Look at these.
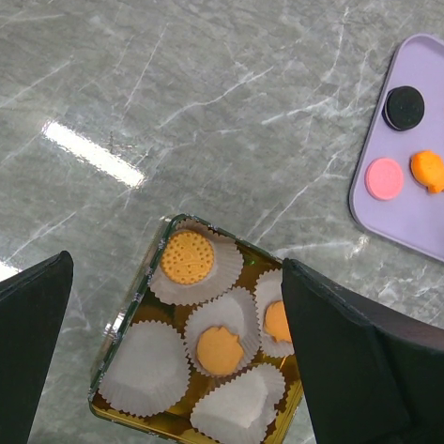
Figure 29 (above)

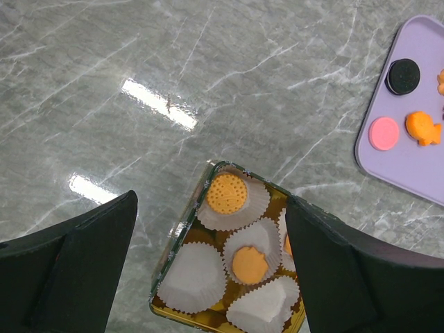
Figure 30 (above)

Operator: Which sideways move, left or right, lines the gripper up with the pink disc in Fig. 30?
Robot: right
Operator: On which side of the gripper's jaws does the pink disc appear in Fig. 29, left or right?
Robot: right
